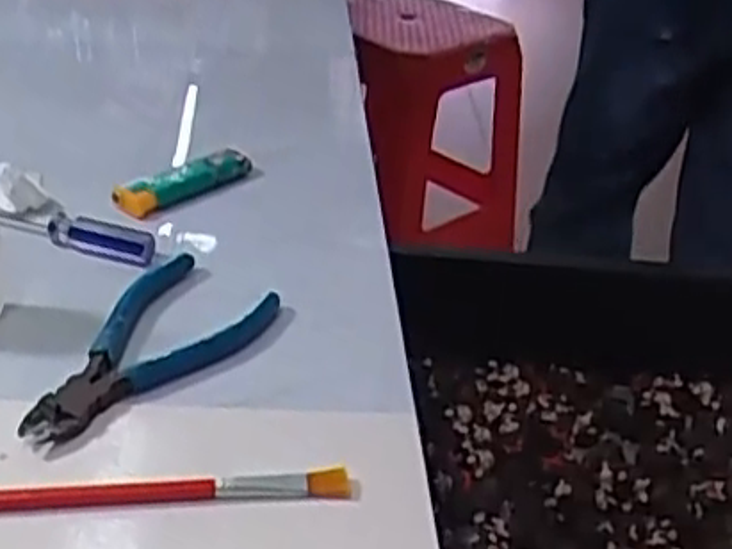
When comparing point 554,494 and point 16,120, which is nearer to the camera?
point 554,494

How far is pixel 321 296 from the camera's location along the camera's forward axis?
0.45 m

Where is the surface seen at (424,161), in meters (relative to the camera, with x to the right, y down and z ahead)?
(0.101, -0.196, 1.801)

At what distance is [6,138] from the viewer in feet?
2.79

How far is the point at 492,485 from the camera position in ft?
2.52

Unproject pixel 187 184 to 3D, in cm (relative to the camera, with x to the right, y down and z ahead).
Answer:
(-8.9, -4.5, 51.1)

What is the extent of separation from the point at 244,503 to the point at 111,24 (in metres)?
0.55

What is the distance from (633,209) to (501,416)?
645 millimetres

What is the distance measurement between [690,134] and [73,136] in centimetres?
73.0

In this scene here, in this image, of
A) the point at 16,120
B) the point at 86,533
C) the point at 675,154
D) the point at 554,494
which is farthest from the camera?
the point at 675,154

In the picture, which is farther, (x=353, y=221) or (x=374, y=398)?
(x=353, y=221)

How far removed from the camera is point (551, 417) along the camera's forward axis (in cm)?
82.1

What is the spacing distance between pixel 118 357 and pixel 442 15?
1.07 metres

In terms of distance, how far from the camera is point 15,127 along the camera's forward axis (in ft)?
2.77

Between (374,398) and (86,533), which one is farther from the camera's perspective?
(374,398)

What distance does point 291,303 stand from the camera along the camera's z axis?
446 millimetres

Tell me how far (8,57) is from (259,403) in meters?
0.55

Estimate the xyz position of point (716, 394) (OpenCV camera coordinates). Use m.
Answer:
(0.292, 0.100, 0.891)

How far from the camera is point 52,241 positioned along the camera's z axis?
1.522 ft

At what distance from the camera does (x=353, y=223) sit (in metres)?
0.51

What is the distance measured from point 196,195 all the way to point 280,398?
0.532 feet

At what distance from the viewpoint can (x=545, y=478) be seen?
0.77 meters

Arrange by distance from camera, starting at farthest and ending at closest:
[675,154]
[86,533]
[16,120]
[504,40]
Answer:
[504,40] → [675,154] → [16,120] → [86,533]
